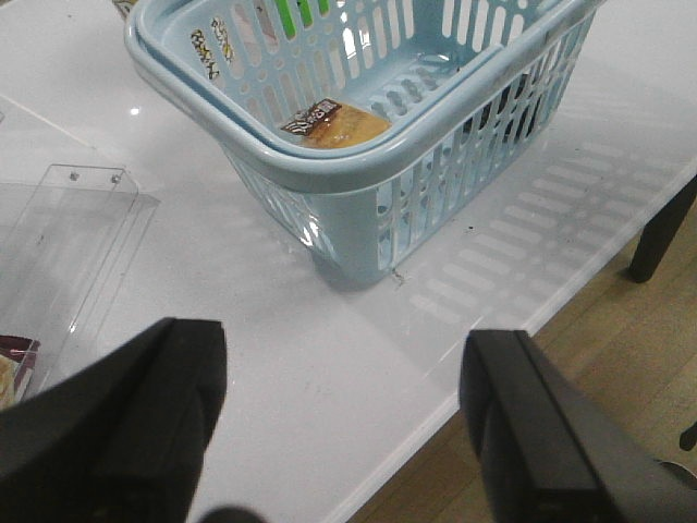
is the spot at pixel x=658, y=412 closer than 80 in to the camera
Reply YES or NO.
YES
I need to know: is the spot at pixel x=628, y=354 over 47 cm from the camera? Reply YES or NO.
YES
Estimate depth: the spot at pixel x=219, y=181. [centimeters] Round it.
~51 cm
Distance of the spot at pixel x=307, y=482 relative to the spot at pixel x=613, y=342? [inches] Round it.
~37 in
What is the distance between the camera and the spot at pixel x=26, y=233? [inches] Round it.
~20 in
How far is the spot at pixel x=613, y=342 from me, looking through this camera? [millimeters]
~1112 mm
